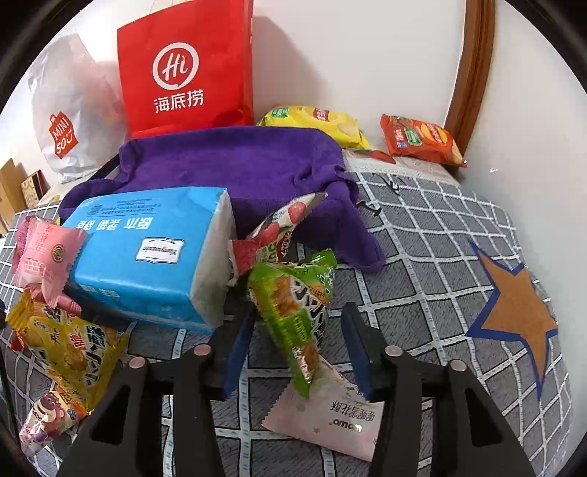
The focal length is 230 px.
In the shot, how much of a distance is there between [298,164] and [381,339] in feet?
0.789

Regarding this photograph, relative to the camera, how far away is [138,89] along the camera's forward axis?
234 mm

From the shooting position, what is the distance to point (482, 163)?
0.353 m

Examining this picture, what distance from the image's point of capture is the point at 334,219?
0.544 feet

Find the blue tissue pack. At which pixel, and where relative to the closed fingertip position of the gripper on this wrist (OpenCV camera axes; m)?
(154, 253), offset (-0.074, -0.035, -0.030)

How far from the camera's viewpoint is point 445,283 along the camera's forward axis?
165 millimetres

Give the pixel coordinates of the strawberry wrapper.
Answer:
[272, 235]

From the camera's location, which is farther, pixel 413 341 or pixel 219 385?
pixel 413 341

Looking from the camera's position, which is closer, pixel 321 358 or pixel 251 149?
pixel 321 358

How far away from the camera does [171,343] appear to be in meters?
0.119

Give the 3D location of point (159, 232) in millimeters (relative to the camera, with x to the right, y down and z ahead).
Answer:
(-76, -9, 107)

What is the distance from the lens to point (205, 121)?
298mm

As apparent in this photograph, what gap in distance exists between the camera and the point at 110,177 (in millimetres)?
243

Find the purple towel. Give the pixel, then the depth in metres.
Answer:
[235, 165], 0.271 metres

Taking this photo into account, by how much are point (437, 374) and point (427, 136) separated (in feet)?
1.494

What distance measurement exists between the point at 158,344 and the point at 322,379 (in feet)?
0.343

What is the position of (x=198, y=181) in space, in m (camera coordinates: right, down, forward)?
(-0.119, -0.082, 0.243)

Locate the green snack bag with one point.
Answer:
[294,301]

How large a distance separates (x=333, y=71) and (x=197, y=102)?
0.264 m

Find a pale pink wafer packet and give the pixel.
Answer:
[327, 422]

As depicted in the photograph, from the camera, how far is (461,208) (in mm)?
253

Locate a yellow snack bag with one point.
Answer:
(70, 345)

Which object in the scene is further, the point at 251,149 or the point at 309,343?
the point at 251,149
